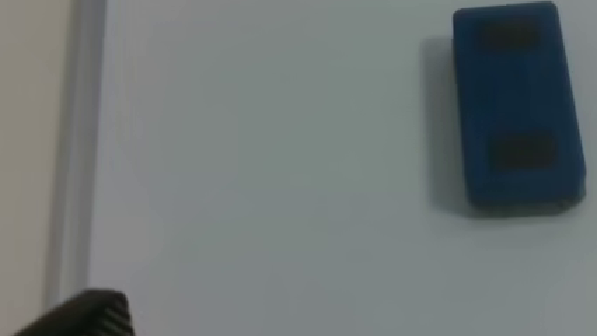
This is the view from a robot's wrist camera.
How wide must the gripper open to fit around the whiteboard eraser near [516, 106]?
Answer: About 5.5 cm.
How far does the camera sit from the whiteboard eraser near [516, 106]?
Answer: About 40.3 cm.
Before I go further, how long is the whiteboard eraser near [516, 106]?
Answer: About 10.9 cm.
